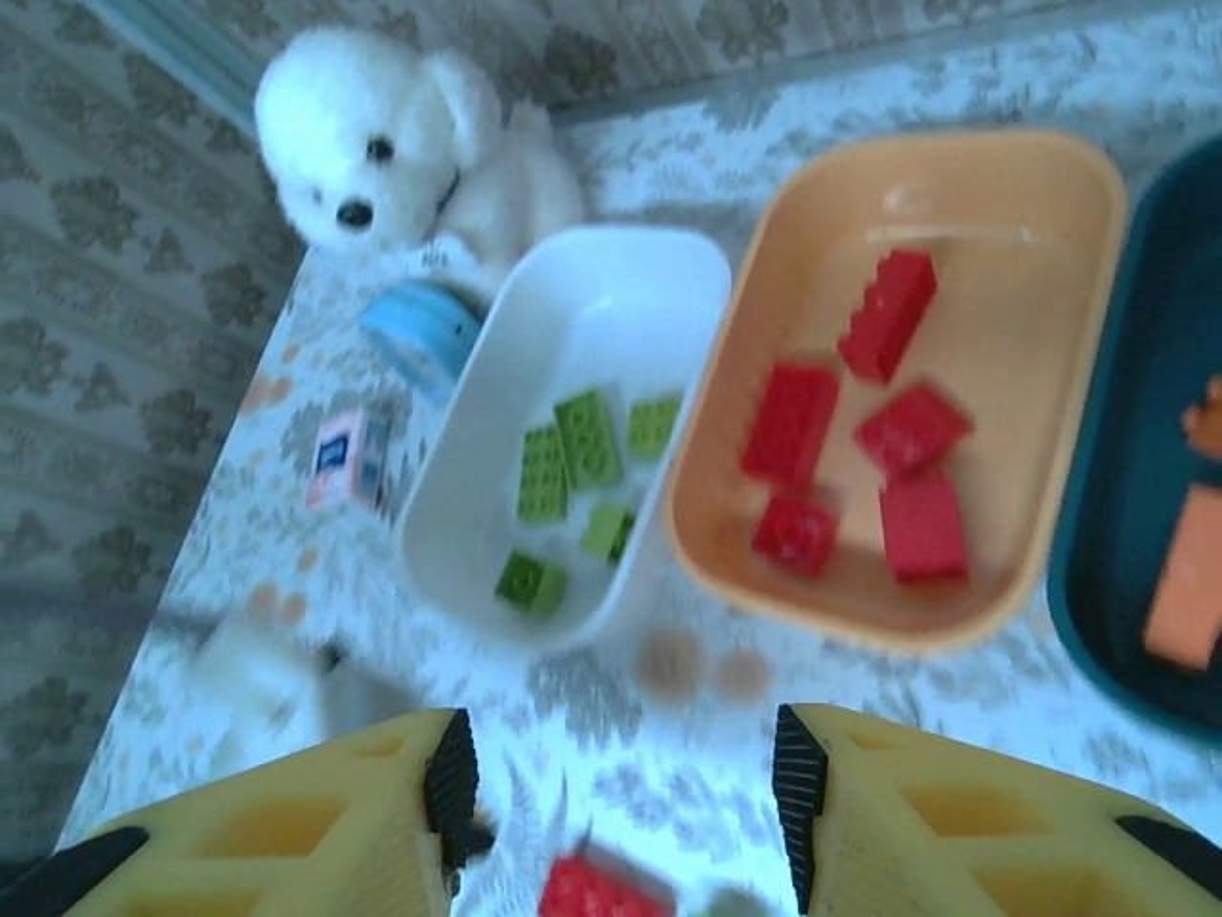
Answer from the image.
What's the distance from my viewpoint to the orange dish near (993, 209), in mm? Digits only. 375
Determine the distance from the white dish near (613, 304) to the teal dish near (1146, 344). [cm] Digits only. 29.9
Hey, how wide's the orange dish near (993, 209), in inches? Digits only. 6.5
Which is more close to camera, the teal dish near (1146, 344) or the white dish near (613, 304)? teal dish
